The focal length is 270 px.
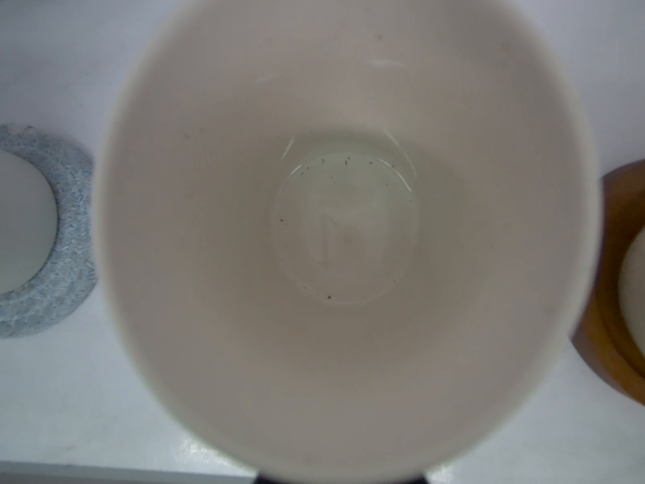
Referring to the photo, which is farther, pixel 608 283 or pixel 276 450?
pixel 608 283

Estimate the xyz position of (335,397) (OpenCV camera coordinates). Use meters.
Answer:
(0.003, 0.033, 0.063)

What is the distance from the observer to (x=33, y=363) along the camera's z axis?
0.155 meters

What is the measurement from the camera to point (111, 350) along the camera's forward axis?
0.491 ft

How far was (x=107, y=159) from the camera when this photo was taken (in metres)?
0.052

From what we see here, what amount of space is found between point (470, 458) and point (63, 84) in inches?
10.93

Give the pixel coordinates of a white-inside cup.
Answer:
[346,218]

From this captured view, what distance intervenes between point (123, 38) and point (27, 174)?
82mm

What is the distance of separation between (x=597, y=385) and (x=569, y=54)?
0.148 meters

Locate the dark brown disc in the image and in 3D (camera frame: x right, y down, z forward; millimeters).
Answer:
(606, 293), at (120, 20, 109)

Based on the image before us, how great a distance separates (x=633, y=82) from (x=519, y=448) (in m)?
0.172

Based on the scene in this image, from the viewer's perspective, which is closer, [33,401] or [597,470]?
[597,470]

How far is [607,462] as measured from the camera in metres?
0.121

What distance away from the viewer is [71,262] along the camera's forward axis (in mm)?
146

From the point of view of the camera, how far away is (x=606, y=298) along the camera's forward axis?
0.356 ft

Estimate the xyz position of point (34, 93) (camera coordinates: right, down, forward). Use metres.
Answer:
(-0.160, -0.078, 0.156)

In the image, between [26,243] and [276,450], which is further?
[26,243]

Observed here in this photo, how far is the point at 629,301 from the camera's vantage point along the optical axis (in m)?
0.100

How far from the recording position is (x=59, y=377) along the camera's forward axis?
15.3 centimetres
